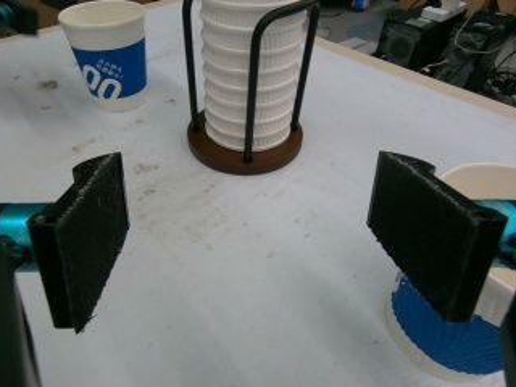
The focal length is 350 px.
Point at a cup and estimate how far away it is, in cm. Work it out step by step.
Pixel: (100, 37)
Opposite edges: (76, 56), (143, 54)
Span in the image = √((143 - 76)² + (56 - 54)²) = 67 px
True span ≈ 6.3 cm
Distance = focal length × true span / span in the image = 350 × 6.3 / 67 = 32.9 cm
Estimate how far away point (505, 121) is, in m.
0.352
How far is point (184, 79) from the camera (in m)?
0.425
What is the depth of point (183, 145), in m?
0.328
